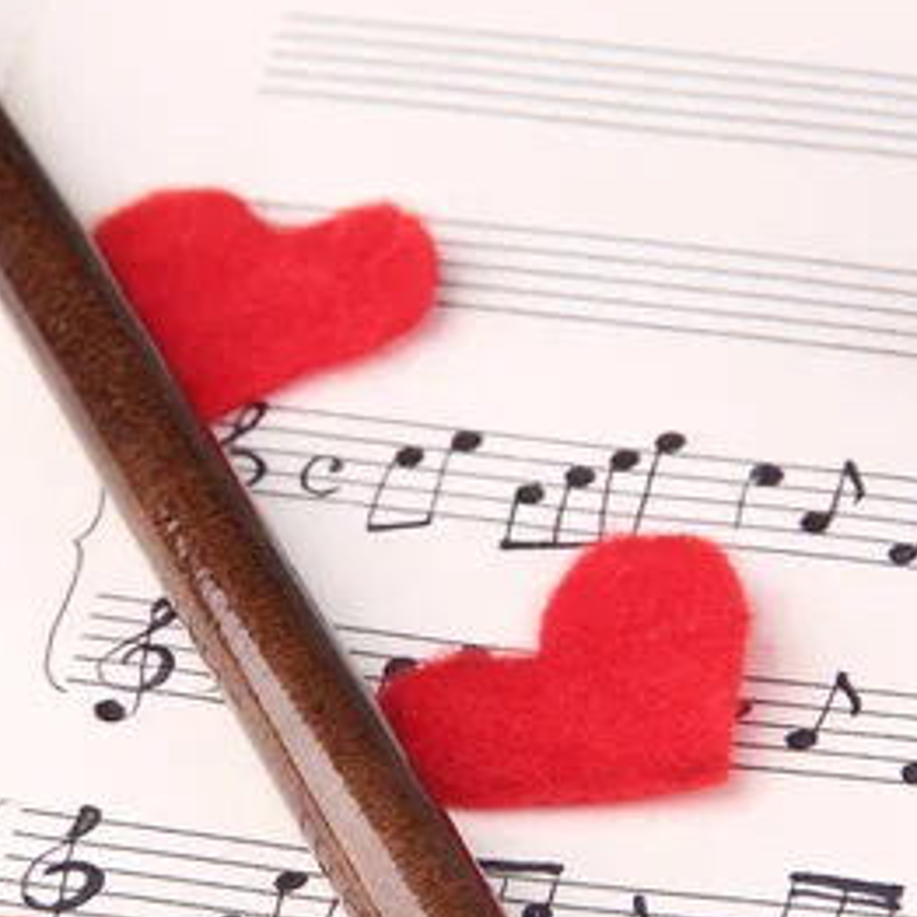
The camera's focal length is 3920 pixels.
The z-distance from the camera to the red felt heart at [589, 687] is 37.7 cm.
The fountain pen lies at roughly 36.8 cm from the camera.
